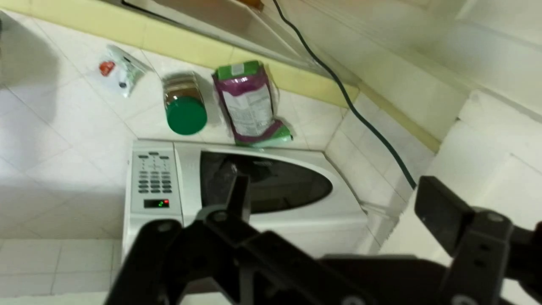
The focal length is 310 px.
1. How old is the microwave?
The photo doesn't show how old the microwave is.
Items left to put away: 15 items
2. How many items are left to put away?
15 items
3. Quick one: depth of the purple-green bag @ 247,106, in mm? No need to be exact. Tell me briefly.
613 millimetres, roughly.
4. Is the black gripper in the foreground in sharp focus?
No, it looks somewhat blurry.
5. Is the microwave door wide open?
No, it's closed.
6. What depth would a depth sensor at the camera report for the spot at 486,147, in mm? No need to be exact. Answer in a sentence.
The camera is 378 millimetres from the spot at 486,147.
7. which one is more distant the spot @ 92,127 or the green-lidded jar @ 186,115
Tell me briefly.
Farther: the spot @ 92,127
